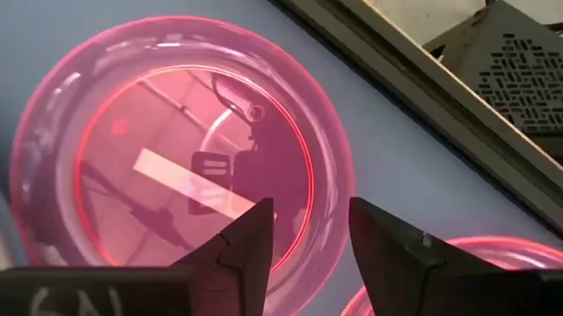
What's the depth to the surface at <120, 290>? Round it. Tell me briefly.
About 3 centimeters.

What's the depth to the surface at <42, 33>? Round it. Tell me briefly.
About 13 centimeters.

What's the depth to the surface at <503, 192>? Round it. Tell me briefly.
About 14 centimeters.

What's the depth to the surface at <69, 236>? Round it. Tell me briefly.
About 14 centimeters.

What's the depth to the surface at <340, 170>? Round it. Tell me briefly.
About 14 centimeters.

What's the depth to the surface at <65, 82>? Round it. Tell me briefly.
About 13 centimeters.

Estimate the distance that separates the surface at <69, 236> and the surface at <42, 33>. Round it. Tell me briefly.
Roughly 10 centimeters in a straight line.

